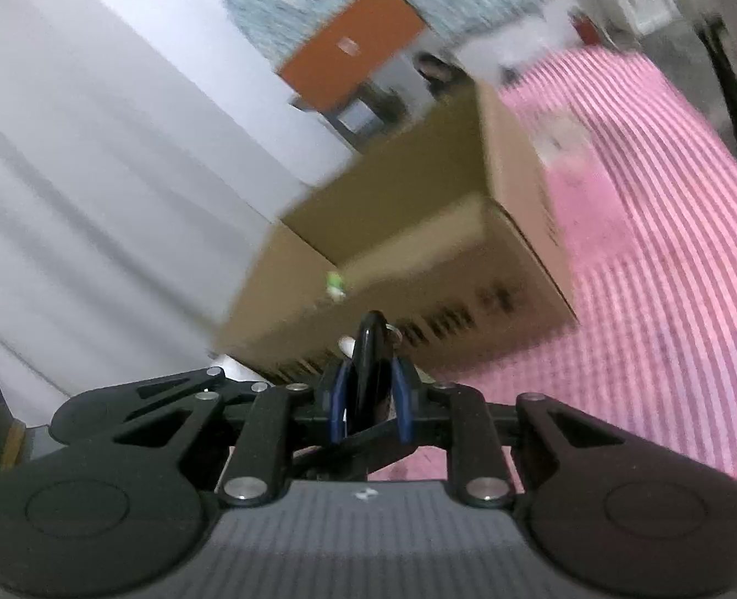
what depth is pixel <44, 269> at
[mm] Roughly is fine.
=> 1016
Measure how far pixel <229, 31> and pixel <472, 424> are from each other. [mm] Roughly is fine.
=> 2069
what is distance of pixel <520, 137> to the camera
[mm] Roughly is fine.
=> 327
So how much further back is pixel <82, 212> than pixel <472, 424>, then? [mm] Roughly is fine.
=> 1076
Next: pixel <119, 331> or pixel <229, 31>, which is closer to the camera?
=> pixel <119, 331>
